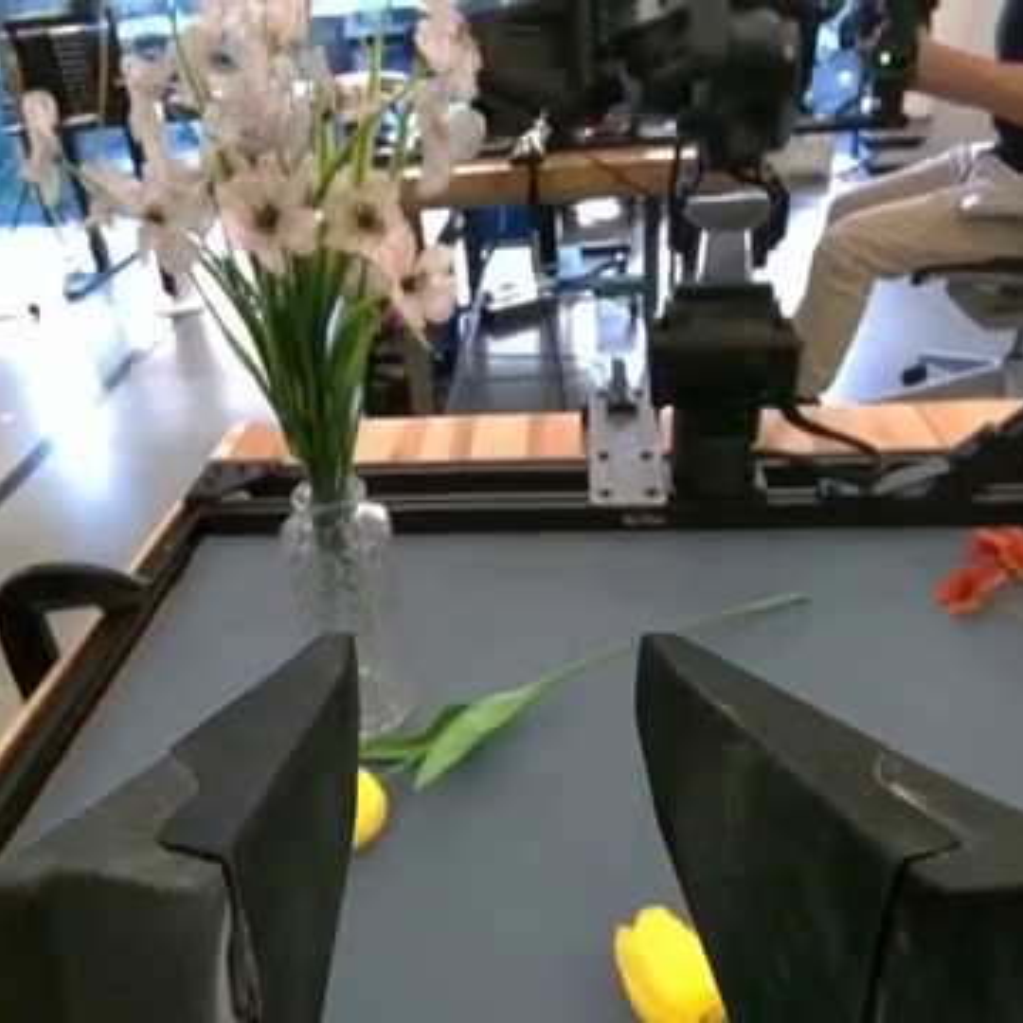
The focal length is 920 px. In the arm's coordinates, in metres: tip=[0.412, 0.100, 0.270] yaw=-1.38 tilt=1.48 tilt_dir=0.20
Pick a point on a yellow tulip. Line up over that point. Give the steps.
Yellow tulip: pixel (666, 964)
Going straight down, the gripper lands: below the picture
Gap right in the picture ≈ 0.057 m
Gap up in the picture ≈ 0.140 m
Picture right, in the arm's axes = (cos(yaw), sin(yaw)) = (cos(-1.38), sin(-1.38)) = (0.190, -0.982)
Picture up, in the arm's axes = (-sin(yaw), cos(yaw)) = (0.982, 0.190)
Move = gap right × picture right + gap up × picture up = 0.057 × (0.190, -0.982) + 0.140 × (0.982, 0.190) = (0.148, -0.029) m
Target = tip + move = (0.412, 0.100) + (0.148, -0.029) = (0.560, 0.071) m
Distance to move = √(0.148² + (-0.029)²) = 0.151 m
Lined up to begin with (within 0.02 m)? 0.151 ≥ 0.02, so no
